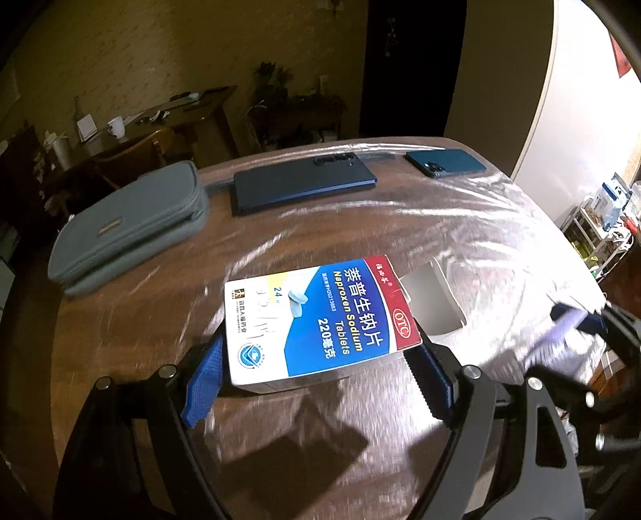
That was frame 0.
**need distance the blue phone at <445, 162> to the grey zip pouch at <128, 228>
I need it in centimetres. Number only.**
40.9

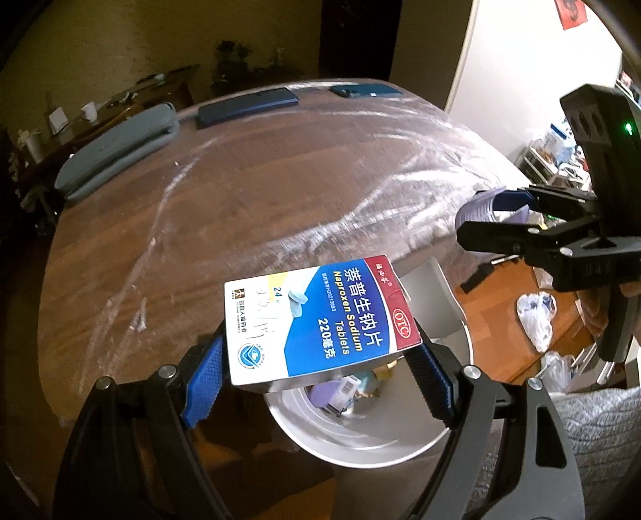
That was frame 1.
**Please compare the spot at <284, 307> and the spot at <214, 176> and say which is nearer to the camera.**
spot at <284, 307>

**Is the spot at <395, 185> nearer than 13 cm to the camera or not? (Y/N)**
N.

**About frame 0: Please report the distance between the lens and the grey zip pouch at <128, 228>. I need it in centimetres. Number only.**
17.8

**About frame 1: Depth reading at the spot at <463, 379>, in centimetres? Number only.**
6.6

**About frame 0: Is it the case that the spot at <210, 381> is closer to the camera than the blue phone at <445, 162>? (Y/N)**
Y.

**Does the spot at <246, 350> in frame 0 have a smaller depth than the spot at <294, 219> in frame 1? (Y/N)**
Y.

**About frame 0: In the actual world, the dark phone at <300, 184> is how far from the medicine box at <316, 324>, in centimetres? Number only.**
19.1

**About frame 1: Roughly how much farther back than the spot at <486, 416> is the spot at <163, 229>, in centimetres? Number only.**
13.9

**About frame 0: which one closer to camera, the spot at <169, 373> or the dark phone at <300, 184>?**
spot at <169, 373>

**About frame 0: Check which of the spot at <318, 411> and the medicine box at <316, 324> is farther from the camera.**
spot at <318, 411>

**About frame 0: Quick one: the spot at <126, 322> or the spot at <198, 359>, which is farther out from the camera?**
spot at <126, 322>

